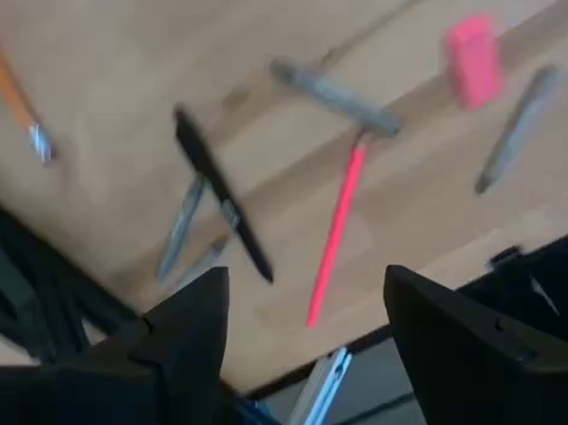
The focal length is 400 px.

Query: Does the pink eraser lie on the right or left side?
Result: right
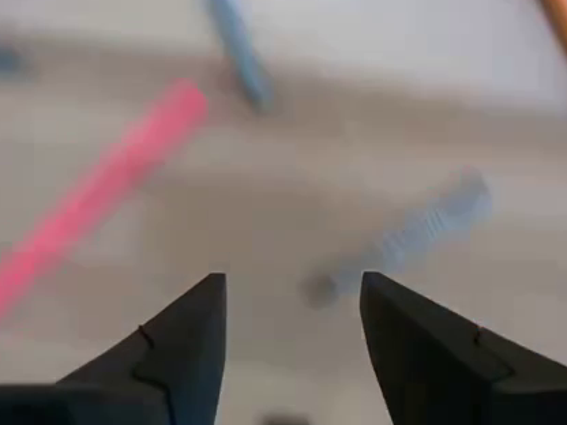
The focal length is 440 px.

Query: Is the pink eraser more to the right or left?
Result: left
